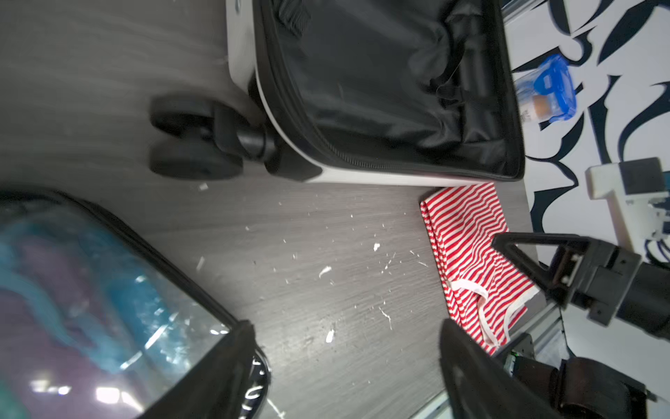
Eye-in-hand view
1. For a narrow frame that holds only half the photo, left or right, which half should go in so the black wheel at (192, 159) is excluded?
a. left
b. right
b
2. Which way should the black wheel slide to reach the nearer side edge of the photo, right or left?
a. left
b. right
a
